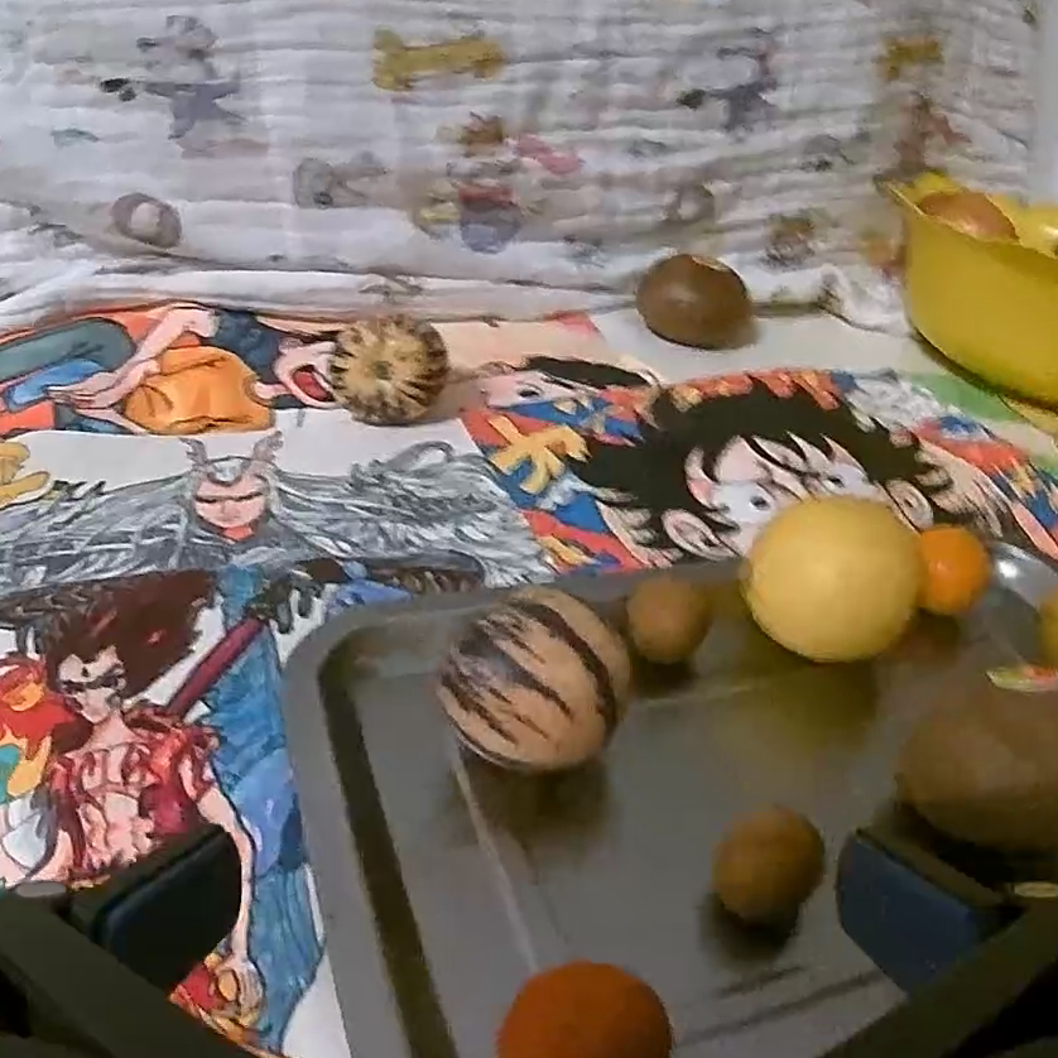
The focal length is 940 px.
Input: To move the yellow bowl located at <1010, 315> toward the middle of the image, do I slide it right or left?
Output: left
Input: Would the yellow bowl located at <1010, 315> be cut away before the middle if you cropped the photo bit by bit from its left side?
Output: no
